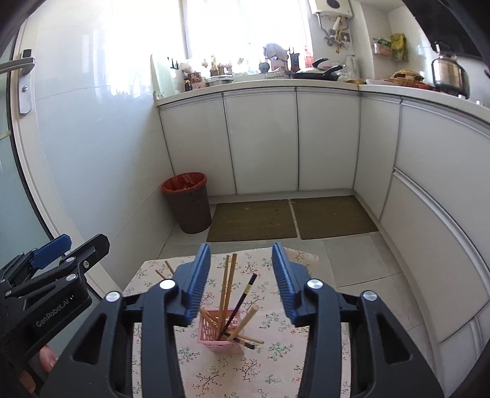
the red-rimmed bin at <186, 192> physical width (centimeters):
21.9
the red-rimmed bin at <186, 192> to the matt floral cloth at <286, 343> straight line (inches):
31.4
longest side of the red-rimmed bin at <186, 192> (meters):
0.367
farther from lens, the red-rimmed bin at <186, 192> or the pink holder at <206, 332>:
red-rimmed bin
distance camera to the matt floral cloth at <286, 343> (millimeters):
314
